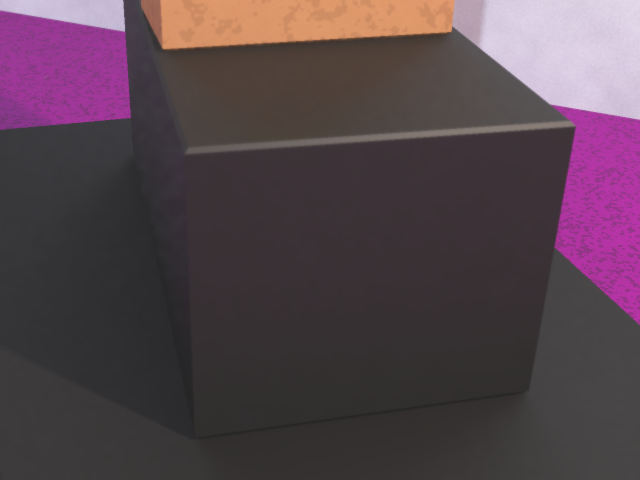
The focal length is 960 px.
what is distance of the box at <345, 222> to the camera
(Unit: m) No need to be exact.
0.17 metres.
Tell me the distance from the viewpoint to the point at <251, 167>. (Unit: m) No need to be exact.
0.16 metres.
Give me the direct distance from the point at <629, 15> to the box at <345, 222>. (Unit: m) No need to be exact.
0.27 metres.
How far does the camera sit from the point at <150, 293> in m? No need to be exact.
0.23 metres.
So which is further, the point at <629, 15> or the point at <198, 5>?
The point at <629, 15>.
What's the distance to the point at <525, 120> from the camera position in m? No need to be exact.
0.17 metres.
